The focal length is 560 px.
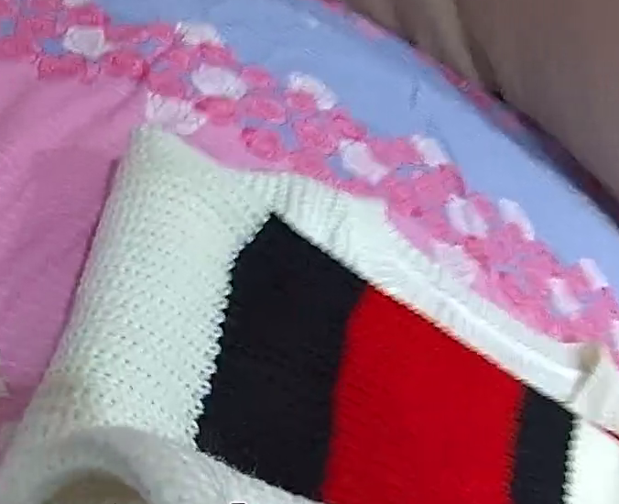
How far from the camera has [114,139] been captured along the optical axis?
0.28 m

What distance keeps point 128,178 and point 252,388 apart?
10.0 centimetres

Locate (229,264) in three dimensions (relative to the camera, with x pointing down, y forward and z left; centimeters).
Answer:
(0.5, 21.6, 3.1)

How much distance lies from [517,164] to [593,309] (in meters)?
0.15

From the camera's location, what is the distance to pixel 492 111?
23.62 inches

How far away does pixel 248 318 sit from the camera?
0.20 metres

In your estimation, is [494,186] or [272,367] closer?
[272,367]

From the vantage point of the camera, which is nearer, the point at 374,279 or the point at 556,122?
the point at 374,279

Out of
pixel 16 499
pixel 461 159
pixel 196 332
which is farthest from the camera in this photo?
pixel 461 159

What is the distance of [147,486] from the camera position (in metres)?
0.10

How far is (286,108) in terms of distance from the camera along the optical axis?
0.37 metres

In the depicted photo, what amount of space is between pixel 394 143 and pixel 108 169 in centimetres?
22.4

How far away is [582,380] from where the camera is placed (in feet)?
1.15

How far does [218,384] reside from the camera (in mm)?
184

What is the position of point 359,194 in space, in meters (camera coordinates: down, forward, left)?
(-0.036, 0.349, -0.031)

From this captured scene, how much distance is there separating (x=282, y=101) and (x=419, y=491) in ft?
0.87

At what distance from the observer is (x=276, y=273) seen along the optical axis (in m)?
0.23

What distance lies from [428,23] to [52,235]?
49.0cm

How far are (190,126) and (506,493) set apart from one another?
0.25 m

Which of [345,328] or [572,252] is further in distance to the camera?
[572,252]

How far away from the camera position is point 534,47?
527 millimetres

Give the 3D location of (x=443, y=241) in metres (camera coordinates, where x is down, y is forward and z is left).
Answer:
(-0.009, 0.367, -0.088)

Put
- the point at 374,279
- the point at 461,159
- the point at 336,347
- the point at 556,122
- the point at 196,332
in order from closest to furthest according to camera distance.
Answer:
the point at 196,332 → the point at 336,347 → the point at 374,279 → the point at 461,159 → the point at 556,122
